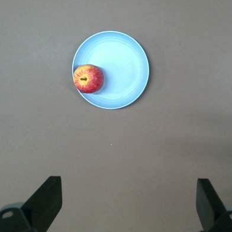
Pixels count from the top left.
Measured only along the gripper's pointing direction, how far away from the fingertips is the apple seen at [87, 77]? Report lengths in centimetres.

40.3 cm.

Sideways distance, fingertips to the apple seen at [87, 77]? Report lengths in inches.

Left 5.0 in.

